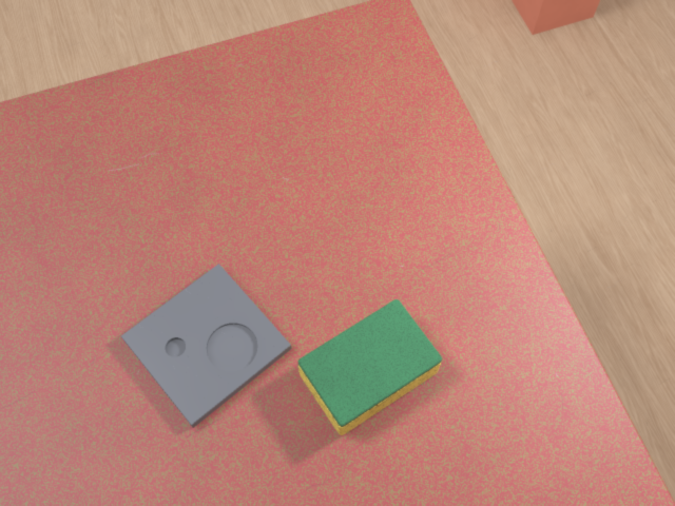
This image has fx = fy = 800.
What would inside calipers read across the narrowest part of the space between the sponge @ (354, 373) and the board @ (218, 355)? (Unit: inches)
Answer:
0.9
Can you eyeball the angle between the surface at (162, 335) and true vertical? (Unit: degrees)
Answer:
89
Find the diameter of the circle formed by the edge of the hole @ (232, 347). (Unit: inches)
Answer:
1.8
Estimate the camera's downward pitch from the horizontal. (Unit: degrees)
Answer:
64
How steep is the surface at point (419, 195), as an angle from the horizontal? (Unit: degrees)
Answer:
0
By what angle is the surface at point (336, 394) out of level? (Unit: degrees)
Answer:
0
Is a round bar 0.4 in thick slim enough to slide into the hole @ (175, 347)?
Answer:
yes
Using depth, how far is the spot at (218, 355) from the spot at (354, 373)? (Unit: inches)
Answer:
4.9
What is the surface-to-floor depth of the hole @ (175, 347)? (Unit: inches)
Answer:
0.2
